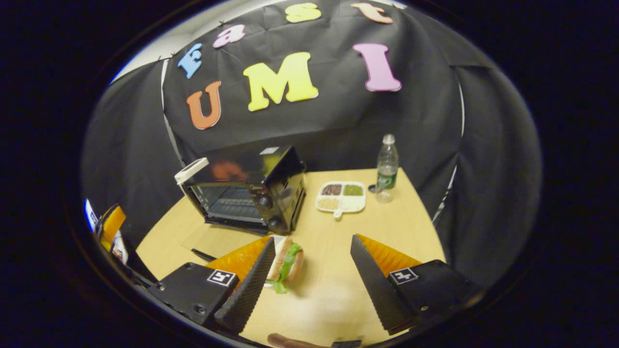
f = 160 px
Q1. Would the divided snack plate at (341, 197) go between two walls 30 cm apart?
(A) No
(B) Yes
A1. B

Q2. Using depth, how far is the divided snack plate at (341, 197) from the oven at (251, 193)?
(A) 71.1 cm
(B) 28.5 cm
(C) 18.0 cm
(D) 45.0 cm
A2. B

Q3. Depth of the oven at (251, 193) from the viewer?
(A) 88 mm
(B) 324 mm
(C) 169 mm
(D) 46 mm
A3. B

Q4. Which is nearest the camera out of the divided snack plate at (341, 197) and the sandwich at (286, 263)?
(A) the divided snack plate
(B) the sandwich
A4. B

